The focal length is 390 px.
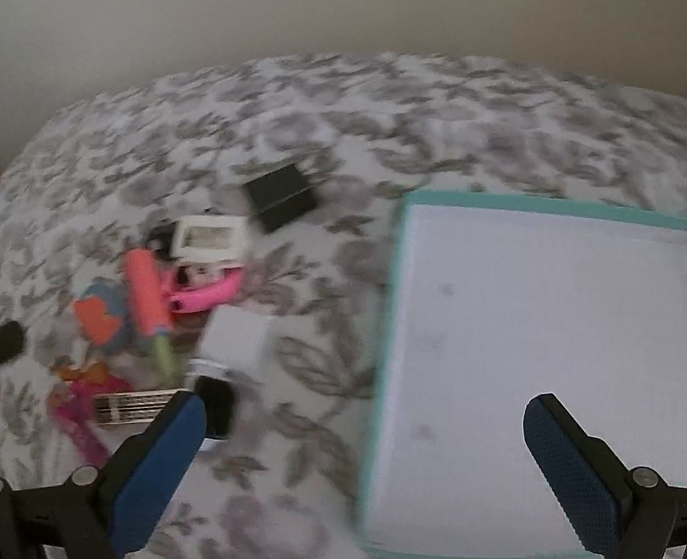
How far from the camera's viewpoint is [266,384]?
238 mm

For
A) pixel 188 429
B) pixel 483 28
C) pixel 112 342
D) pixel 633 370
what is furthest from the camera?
pixel 483 28

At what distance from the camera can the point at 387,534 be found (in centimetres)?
17.5

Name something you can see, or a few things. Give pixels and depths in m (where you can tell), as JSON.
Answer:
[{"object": "teal-rimmed tray", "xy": [560, 207], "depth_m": 0.243}, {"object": "smartwatch", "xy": [217, 403], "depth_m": 0.206}, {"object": "white cube", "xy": [239, 344], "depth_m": 0.228}, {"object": "black charger", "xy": [282, 194], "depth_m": 0.292}, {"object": "pink band", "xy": [204, 294]}]

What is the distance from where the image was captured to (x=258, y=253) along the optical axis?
29.8 centimetres

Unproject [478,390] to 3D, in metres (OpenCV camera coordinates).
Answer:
(0.079, 0.065, 0.210)

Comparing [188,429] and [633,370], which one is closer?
[188,429]

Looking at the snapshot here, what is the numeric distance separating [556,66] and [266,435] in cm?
56.0

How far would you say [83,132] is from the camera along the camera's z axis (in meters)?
0.529

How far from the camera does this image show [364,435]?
21.1 cm

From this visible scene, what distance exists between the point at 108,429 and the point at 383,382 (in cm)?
21.1

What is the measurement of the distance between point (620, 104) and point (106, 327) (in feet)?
1.907

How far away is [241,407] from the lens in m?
0.232

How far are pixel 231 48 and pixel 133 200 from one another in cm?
33.9

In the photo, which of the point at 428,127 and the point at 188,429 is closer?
the point at 188,429

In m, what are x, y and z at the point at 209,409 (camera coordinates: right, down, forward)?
(-0.077, 0.074, 0.202)

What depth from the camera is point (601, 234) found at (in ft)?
0.813

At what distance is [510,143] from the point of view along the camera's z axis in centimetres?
31.2
